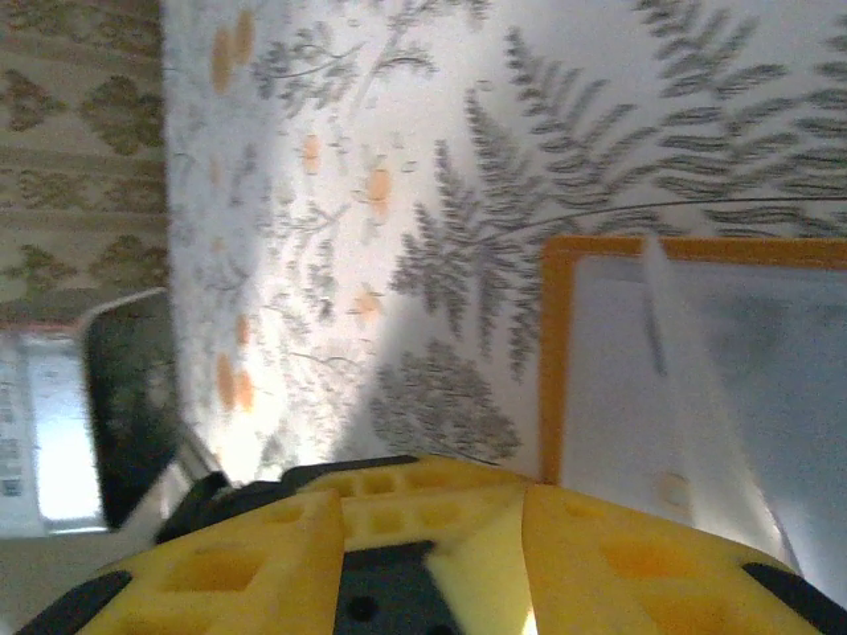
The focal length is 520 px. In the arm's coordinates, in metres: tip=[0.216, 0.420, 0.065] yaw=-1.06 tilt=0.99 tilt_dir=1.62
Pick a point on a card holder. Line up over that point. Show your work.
Card holder: at (552, 359)
Going straight down, the gripper lands at: (599, 456)
Gap right in the picture ≈ -0.014 m
Gap up in the picture ≈ 0.022 m
Picture right, in the arm's axes = (cos(yaw), sin(yaw)) = (cos(-1.06), sin(-1.06)) = (0.489, -0.872)
Picture up, in the arm's axes = (-sin(yaw), cos(yaw)) = (0.872, 0.489)
Move = gap right × picture right + gap up × picture up = -0.014 × (0.489, -0.872) + 0.022 × (0.872, 0.489) = (0.012, 0.023) m
Goal = tip + move = (0.216, 0.420) + (0.012, 0.023) = (0.228, 0.443) m
Length of the move = √(0.012² + 0.023²) = 0.026 m
Lined up before moving (within 0.02 m)? 0.026 ≥ 0.02, so no
